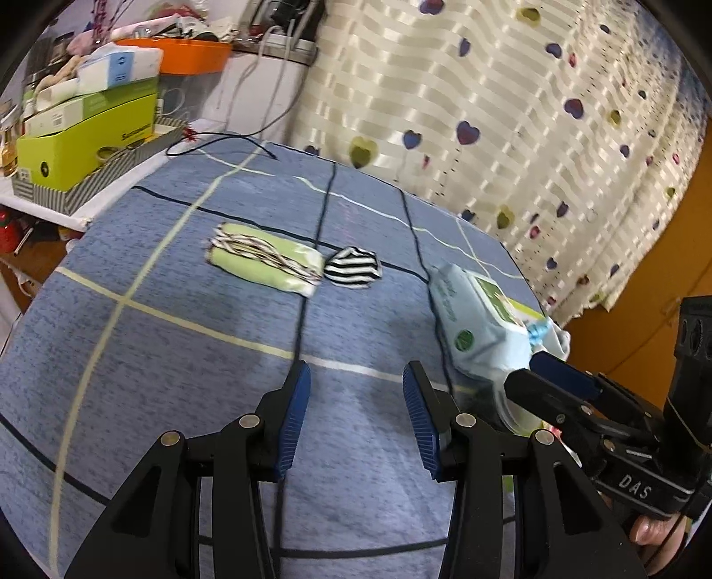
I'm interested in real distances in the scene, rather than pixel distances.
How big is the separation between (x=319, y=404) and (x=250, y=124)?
26.72 inches

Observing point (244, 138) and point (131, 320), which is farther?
point (244, 138)

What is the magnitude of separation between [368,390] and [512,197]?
29.20 inches

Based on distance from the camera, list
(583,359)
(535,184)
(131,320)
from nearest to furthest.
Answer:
(131,320) < (535,184) < (583,359)

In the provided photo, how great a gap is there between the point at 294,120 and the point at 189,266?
1.561 feet

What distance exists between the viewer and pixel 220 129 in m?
0.512

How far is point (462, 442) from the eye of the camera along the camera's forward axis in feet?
0.230

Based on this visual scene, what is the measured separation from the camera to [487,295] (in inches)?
11.62

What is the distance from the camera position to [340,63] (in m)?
0.411

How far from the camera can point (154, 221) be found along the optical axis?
9.56 inches

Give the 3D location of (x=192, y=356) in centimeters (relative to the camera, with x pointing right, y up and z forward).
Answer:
(-12.5, -4.4, 18.2)

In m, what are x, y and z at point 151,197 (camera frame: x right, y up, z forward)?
(-0.258, 0.129, 0.261)

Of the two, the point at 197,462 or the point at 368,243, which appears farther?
the point at 368,243

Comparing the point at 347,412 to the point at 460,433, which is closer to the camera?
the point at 460,433

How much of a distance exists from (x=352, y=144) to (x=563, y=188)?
0.667 m

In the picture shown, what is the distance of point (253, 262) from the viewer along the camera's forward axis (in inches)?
9.44

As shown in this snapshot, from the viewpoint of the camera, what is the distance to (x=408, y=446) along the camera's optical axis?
8.14 inches

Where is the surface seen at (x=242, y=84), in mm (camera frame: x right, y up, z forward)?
(-276, 531, 480)

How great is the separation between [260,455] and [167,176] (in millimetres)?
401

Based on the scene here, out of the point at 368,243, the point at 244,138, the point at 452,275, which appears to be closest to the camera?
the point at 452,275

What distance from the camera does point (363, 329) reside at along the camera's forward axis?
0.902ft

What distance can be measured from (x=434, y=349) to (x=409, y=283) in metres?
0.097

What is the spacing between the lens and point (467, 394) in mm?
269
